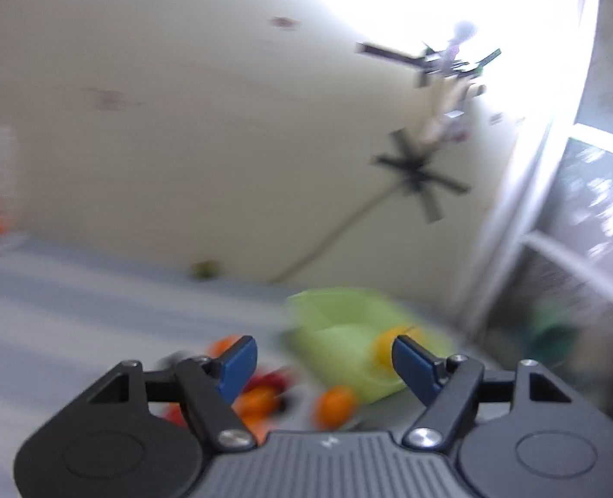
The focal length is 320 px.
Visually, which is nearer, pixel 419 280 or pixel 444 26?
pixel 444 26

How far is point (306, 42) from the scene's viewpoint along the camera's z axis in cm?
39.3

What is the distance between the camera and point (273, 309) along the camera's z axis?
1.451 feet

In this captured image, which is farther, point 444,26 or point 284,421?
point 444,26

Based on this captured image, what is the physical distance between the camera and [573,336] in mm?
453

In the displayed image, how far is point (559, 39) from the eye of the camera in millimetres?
488

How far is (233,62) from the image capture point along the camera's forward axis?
377mm

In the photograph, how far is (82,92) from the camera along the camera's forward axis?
0.318m

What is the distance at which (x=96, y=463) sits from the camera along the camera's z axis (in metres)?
0.042

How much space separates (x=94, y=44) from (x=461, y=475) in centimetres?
51.4

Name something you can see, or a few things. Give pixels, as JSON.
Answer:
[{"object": "tub", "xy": [343, 337]}]

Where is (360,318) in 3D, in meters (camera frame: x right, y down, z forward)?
(0.082, 0.104, 0.474)

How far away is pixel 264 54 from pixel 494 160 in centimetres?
51.2

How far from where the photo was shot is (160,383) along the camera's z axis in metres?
0.088

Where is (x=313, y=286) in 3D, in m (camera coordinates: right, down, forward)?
(0.012, 0.066, 0.571)

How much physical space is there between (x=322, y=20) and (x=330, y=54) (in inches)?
2.20

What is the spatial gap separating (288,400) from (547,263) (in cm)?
59.8

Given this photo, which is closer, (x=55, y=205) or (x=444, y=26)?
(x=55, y=205)
